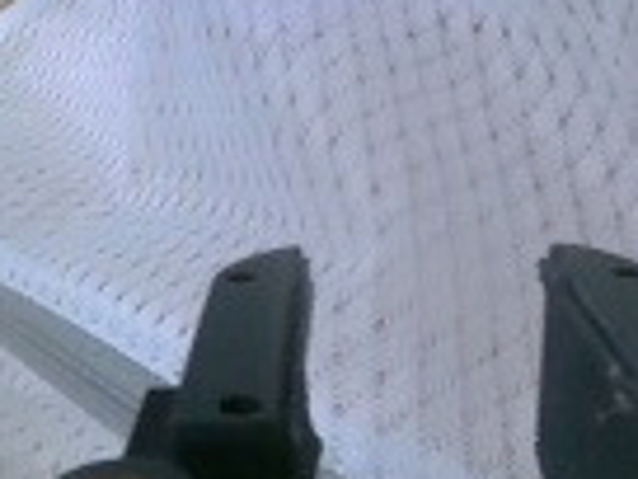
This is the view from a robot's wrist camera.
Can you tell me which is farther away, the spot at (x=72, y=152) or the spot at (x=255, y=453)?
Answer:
the spot at (x=72, y=152)
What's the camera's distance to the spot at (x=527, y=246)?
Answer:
17 cm
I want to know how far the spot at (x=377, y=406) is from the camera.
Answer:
16 cm
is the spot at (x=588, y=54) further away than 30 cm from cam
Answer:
nope
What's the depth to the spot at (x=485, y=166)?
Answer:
17 cm
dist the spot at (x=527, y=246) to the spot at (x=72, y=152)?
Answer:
15 cm
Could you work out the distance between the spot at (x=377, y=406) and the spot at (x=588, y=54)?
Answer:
7 cm
